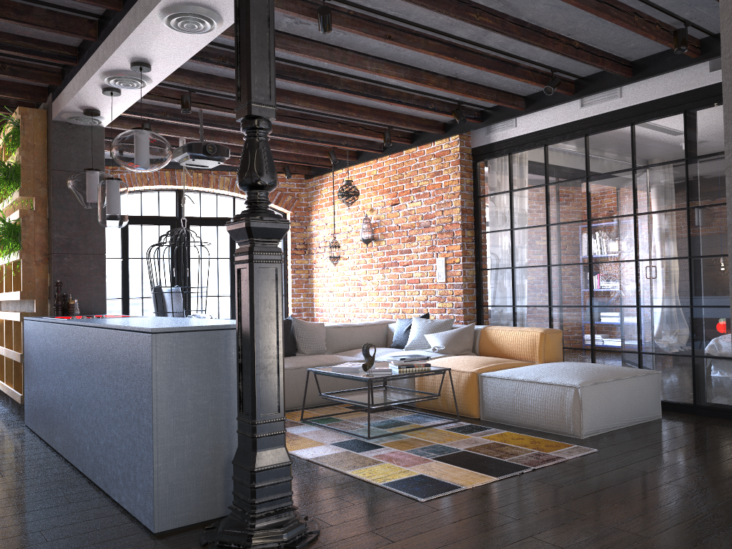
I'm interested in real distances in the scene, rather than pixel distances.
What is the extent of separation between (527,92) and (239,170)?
386cm

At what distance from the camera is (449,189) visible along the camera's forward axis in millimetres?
6591

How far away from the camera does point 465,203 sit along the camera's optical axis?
651 centimetres

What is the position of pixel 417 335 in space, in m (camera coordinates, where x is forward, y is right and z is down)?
(6.10, 0.50, 0.55)

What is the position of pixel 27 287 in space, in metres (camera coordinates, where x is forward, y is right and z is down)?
(5.09, -2.72, 0.07)

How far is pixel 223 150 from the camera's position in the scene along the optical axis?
5.63 m

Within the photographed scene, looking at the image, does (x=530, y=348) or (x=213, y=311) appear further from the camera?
(x=213, y=311)

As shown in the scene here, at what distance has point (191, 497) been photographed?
265cm

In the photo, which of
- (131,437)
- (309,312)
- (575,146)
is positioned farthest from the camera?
(309,312)

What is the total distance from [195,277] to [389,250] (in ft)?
130

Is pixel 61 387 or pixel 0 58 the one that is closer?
pixel 61 387

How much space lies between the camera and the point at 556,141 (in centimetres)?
577

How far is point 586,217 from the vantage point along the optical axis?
553cm

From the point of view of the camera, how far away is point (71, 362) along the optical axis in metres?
3.67

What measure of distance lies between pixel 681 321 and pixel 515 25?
2574 millimetres

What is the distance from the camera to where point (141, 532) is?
2613 mm

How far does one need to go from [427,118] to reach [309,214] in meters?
2.84

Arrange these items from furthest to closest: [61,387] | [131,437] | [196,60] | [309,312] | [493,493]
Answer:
1. [309,312]
2. [196,60]
3. [61,387]
4. [493,493]
5. [131,437]

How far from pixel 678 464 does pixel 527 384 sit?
115 cm

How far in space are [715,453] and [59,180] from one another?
5.04m

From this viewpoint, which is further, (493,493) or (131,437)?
(493,493)

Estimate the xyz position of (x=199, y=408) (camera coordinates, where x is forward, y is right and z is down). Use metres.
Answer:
(2.69, -0.70, 0.55)

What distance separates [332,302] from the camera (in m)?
8.31
